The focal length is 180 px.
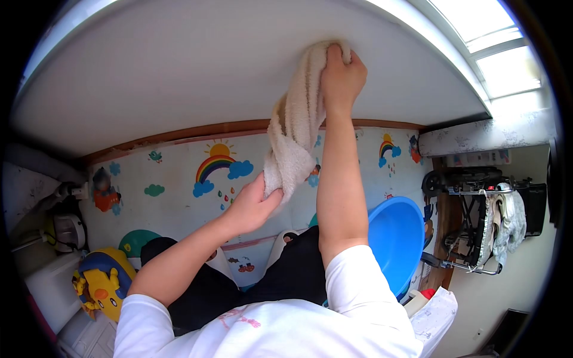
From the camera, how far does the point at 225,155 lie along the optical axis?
0.63m

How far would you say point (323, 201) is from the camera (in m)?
0.29

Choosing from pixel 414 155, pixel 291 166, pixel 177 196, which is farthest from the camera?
pixel 414 155

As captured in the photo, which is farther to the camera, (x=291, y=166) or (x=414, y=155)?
(x=414, y=155)

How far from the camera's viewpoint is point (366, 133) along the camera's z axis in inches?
32.02

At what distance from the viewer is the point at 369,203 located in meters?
0.83

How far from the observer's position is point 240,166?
653 millimetres

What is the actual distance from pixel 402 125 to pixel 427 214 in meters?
0.69

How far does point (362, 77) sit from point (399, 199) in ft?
2.06

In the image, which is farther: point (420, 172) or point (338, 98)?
point (420, 172)

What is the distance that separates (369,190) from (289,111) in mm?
706

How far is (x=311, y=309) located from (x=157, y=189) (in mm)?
638

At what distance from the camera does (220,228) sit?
0.26 meters

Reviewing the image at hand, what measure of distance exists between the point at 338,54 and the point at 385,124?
2.497ft

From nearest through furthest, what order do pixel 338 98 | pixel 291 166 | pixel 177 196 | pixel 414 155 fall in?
pixel 338 98 < pixel 291 166 < pixel 177 196 < pixel 414 155

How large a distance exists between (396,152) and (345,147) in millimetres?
865

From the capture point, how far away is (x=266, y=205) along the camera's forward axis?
0.905ft

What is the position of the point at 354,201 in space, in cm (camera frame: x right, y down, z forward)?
(11.0, 3.0, 26.6)

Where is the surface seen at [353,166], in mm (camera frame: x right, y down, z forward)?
(105, -23, 259)

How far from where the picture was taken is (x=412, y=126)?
85.6 cm

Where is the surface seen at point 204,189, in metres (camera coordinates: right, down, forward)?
(-0.278, 0.026, 0.606)

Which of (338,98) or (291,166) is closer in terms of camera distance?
(338,98)

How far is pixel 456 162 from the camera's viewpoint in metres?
1.02
